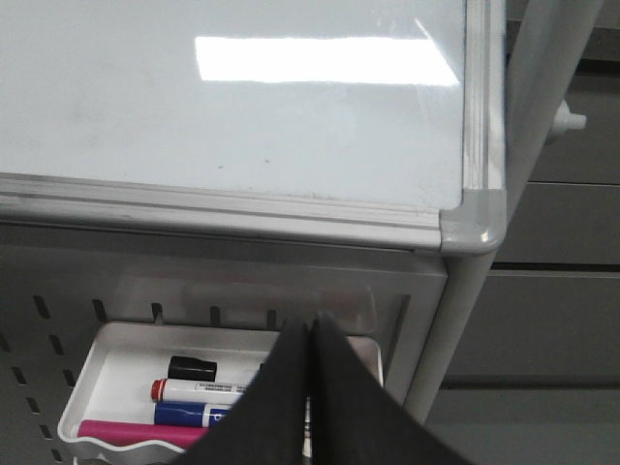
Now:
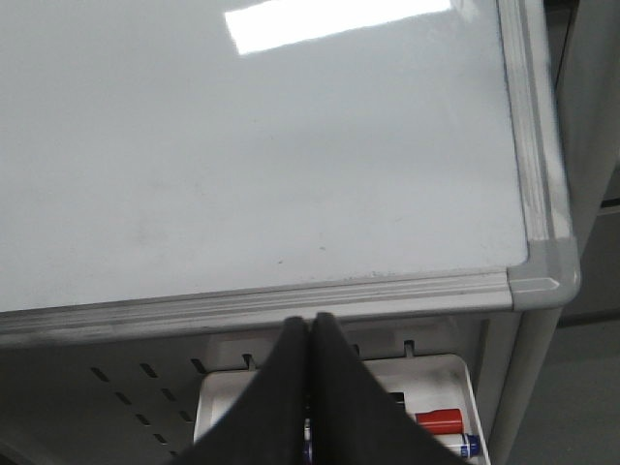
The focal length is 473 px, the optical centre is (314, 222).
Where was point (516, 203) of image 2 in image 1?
[458, 153]
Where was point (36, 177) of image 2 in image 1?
out of view
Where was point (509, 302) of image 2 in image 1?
[437, 241]
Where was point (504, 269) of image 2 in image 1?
[437, 211]
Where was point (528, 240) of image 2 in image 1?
[463, 188]
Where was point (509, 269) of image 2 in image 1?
[441, 212]
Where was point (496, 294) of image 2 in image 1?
[427, 232]
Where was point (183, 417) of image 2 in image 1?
[67, 378]
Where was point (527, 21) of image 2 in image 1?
out of view
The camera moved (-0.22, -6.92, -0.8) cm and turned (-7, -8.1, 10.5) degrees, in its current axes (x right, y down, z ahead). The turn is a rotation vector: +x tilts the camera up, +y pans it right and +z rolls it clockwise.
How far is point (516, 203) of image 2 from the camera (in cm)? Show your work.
In image 1: (458, 153)
Lens distortion: small
Without the rotation = (458, 153) rotated by (7, 8.1, -10.5) degrees = (518, 53)
Parallax in y = 53 - 203 = -150 px
Pixels from centre = 53 - 222 = -169 px
Depth = (focal length · move down - pixels from centre · move ahead) / parallax = (473 · (-6.92) - (-169) · (-0.8)) / (-150) = (-3273.16 - 135.2) / (-150) = -3408.36 / (-150) = 22.7 cm
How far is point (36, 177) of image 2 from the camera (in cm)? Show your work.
In image 1: out of view, so can't triangulate
Estimated depth ≈ 25.5 cm
